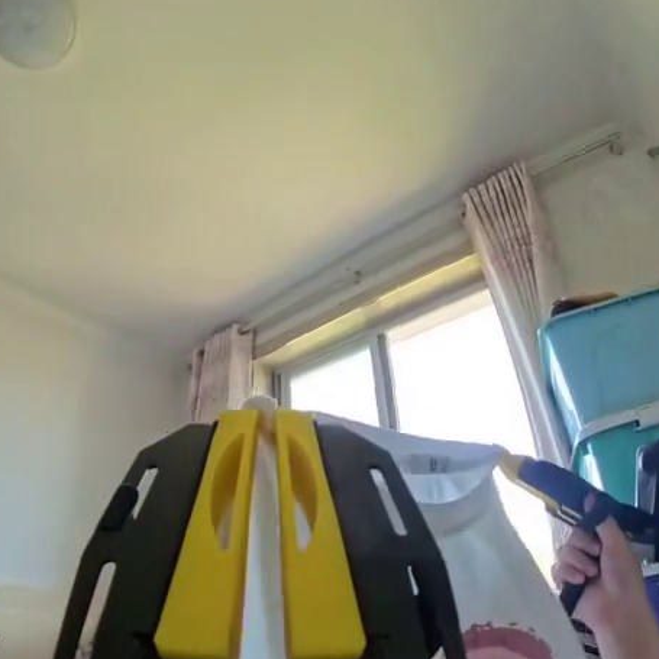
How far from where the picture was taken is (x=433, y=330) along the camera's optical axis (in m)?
2.803

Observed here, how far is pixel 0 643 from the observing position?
1.235m

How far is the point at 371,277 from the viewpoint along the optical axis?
2906 mm

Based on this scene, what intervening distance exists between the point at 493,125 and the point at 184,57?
172.4 centimetres

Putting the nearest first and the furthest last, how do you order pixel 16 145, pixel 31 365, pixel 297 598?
pixel 297 598
pixel 16 145
pixel 31 365

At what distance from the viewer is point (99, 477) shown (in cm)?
233.6

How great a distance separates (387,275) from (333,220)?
530 millimetres

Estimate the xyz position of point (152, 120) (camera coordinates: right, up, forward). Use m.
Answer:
(-0.870, 1.128, 1.881)

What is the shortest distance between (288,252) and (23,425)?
214.7 centimetres

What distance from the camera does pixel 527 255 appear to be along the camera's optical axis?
7.423 ft

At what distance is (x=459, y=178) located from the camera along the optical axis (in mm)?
2545

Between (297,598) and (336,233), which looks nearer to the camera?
(297,598)

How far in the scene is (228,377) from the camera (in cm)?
298.7

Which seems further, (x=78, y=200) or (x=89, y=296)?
(x=89, y=296)

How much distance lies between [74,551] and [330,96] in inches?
119.84

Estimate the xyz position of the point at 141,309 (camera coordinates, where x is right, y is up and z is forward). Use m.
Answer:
(-1.444, 0.194, 2.944)

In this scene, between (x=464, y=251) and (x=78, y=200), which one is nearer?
(x=78, y=200)

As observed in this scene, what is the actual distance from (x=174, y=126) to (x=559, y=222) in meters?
2.255

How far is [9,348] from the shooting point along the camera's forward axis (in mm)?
2236

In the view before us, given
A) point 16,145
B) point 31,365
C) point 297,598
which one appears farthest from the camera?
point 31,365

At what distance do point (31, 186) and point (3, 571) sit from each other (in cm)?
230.4

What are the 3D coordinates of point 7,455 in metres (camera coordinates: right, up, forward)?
(-1.992, -0.717, 1.922)

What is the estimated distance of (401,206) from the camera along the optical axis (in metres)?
2.674
